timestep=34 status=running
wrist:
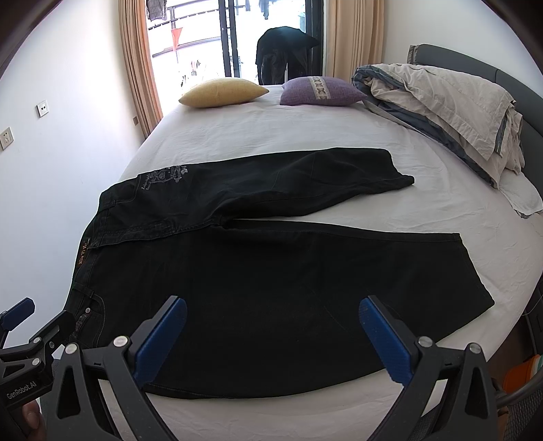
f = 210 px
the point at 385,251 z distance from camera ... 30.1 centimetres
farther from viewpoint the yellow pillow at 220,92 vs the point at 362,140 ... the yellow pillow at 220,92
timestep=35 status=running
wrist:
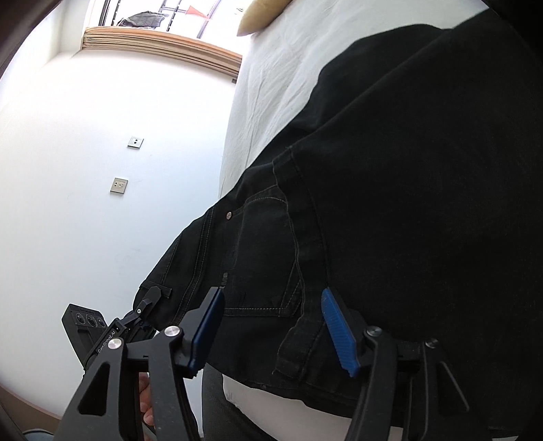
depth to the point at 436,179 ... 8.2 centimetres
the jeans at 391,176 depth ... 10.1 centimetres
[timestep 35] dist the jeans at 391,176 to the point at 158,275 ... 29.9 centimetres
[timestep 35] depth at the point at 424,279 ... 8.1 centimetres
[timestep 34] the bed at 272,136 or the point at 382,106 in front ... the bed at 272,136
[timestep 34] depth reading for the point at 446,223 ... 34.6 centimetres
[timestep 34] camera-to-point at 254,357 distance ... 19.7 centimetres
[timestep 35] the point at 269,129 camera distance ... 28.6 centimetres
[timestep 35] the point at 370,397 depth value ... 3.9 centimetres
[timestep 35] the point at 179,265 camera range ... 27.0 centimetres
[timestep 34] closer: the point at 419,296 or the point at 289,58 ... the point at 419,296
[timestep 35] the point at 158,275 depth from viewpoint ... 26.4 centimetres
